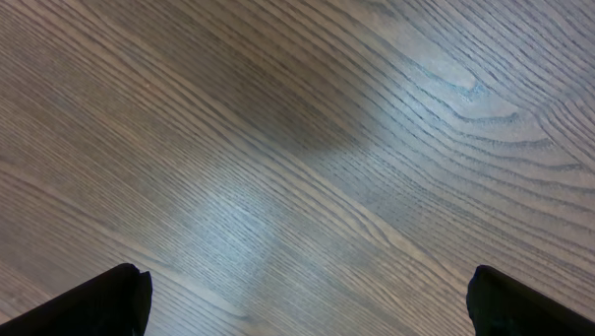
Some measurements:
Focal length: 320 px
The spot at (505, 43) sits 21.0 centimetres from the camera.
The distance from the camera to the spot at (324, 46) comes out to 22.5 centimetres.
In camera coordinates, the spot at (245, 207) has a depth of 27.4 centimetres.
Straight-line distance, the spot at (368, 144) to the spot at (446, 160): 6.0 centimetres.
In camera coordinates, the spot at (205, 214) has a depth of 28.2 centimetres.
